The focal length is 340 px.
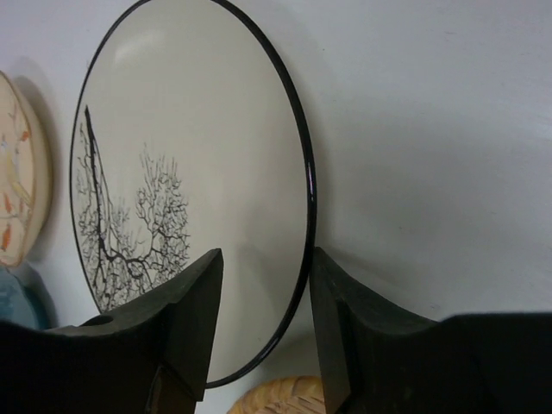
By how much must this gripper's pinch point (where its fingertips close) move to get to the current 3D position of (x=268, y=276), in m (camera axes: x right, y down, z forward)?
(0.001, 0.014, 0.021)

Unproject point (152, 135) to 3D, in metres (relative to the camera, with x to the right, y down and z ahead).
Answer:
(-0.082, -0.048, 0.222)

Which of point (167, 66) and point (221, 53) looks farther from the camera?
point (167, 66)

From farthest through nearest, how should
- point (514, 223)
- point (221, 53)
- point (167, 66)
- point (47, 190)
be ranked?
point (47, 190), point (167, 66), point (221, 53), point (514, 223)

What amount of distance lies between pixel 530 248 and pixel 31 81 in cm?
44.1

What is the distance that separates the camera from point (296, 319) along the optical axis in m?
0.16

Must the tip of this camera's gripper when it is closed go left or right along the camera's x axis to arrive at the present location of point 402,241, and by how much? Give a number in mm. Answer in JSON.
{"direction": "right", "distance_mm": 52}

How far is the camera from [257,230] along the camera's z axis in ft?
0.57

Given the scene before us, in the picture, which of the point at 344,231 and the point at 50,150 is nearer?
the point at 344,231

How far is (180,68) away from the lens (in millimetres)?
202

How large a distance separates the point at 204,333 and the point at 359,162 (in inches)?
3.39

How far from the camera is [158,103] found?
215 millimetres

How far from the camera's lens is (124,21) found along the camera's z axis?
232 millimetres

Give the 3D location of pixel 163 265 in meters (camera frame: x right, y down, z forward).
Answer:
(-0.072, 0.035, 0.215)

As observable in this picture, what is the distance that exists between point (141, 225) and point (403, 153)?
17.4cm

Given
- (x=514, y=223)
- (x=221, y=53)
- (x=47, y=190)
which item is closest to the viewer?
(x=514, y=223)

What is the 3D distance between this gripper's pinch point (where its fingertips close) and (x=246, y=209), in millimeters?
36

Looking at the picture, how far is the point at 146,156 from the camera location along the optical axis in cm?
22.6

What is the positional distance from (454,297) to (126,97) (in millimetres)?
230

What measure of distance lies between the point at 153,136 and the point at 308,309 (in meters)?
0.15

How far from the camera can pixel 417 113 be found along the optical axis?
0.404ft

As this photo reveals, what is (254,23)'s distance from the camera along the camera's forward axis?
166 millimetres

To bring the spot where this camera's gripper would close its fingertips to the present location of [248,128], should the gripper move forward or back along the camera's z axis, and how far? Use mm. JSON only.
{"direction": "forward", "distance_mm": 23}

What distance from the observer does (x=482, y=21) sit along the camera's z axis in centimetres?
10.9

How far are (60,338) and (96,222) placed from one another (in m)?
0.24

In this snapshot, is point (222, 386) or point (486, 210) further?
point (222, 386)

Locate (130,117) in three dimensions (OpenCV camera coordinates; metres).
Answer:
(-0.101, -0.063, 0.233)
